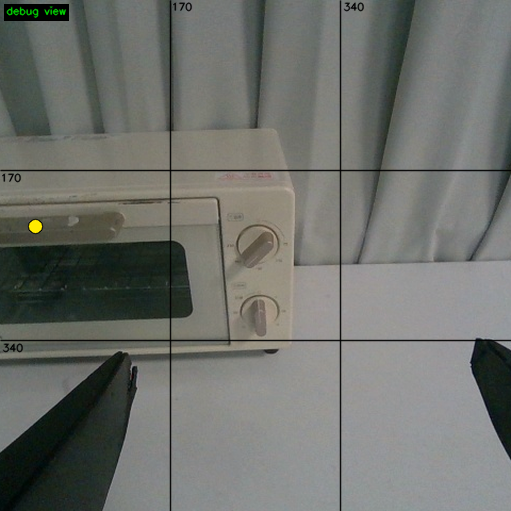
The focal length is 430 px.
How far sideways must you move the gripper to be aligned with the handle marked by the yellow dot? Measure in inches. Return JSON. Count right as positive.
{"right_in": -7.1}
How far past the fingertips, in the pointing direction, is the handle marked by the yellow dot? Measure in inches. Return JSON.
{"answer_in": 9.1}
